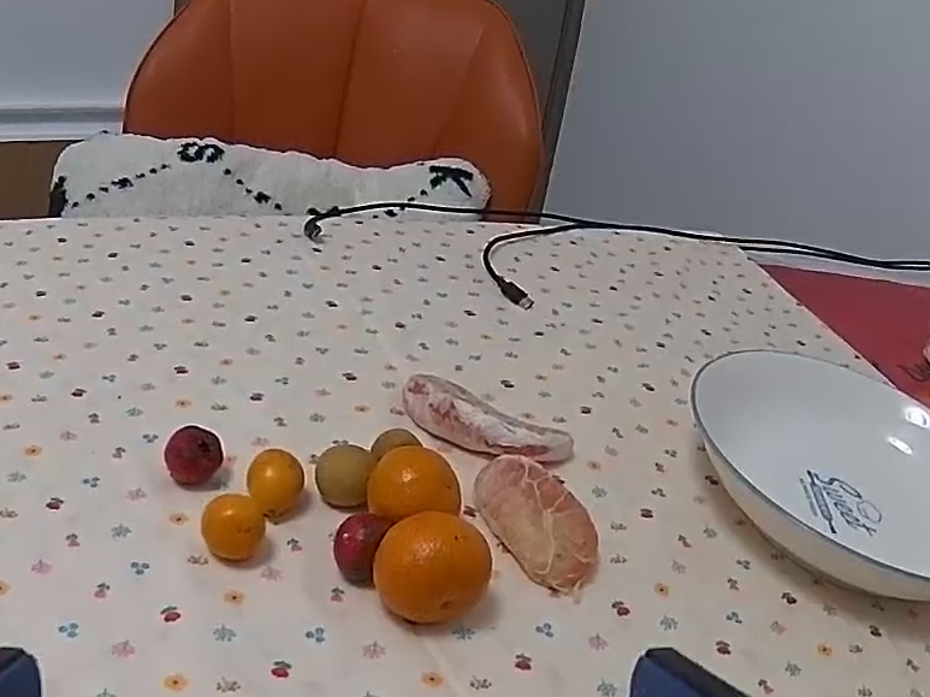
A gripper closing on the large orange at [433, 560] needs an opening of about 42 mm.
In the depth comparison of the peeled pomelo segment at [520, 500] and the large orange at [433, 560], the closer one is the large orange.
